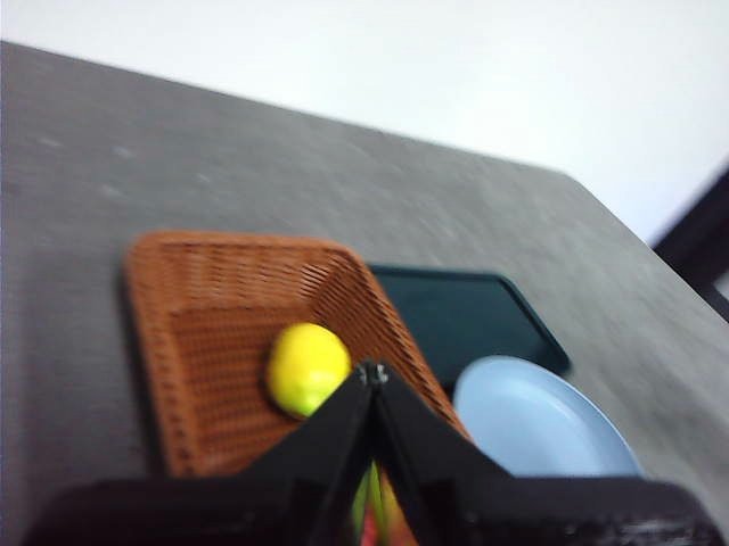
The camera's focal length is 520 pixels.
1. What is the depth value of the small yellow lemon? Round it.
Roughly 0.35 m
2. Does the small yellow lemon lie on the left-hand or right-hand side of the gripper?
Left
